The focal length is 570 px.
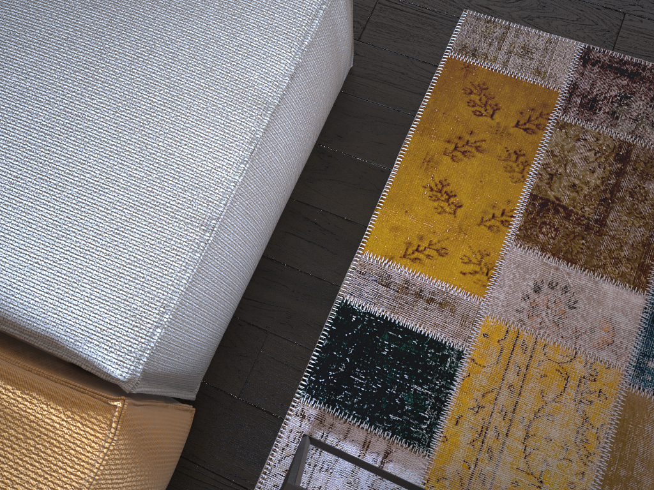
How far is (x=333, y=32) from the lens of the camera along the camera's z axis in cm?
112

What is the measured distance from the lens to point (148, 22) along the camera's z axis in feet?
3.29

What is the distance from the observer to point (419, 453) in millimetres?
1112

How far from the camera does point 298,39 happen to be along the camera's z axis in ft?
3.35

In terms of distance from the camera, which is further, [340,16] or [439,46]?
[439,46]

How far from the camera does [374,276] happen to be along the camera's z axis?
123cm

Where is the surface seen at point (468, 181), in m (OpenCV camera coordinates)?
(0.32, -0.15, 1.28)

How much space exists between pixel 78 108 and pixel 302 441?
71cm

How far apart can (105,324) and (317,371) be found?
0.46 m

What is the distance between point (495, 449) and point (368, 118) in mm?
780

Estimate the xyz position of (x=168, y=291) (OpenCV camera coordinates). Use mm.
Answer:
(-251, 69, 897)

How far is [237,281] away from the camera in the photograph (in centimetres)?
107

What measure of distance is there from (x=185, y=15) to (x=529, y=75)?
0.81 m

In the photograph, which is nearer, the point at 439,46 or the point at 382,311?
the point at 382,311

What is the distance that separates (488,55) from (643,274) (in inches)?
24.2

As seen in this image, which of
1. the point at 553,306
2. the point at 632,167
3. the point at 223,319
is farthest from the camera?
the point at 632,167

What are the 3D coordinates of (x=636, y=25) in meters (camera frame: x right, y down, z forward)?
(0.75, -0.54, 1.38)

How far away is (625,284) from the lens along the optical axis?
3.87ft

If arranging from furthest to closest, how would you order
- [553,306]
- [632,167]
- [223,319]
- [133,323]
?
[632,167] → [553,306] → [223,319] → [133,323]

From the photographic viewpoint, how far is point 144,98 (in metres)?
0.96

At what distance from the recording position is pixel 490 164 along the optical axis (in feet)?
4.22

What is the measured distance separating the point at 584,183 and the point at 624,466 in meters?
0.59

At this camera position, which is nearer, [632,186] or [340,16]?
[340,16]
